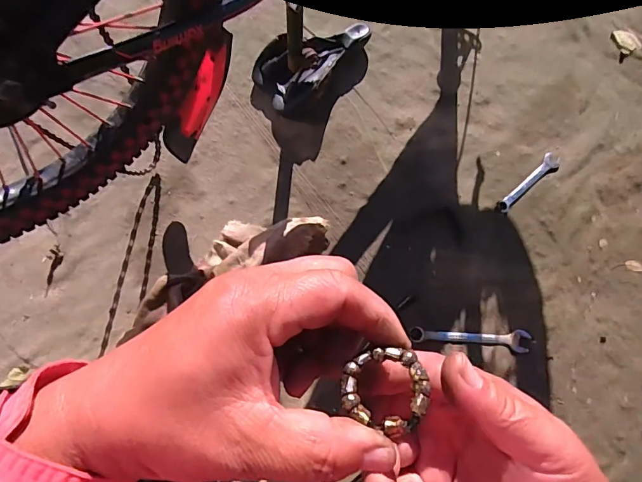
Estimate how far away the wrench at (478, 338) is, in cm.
68.5
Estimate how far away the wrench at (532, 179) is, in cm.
75.3
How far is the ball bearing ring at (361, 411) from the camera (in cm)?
18.1
